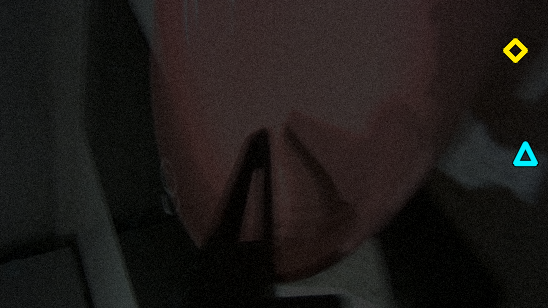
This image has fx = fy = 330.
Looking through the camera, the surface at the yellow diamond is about 8.8 cm away.
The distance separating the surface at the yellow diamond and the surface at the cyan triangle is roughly 2.9 cm.
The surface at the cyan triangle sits 8.9 cm from the camera.
